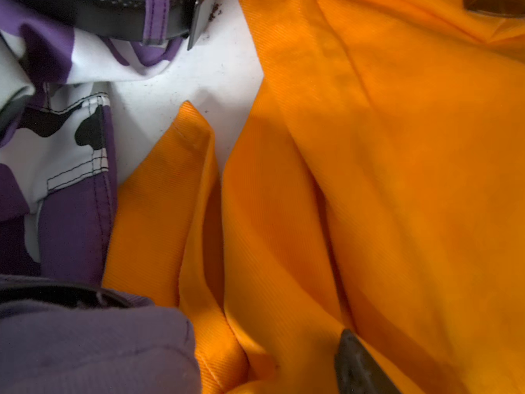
1. fingers to the black leather belt at 105,11 how far
159 millimetres
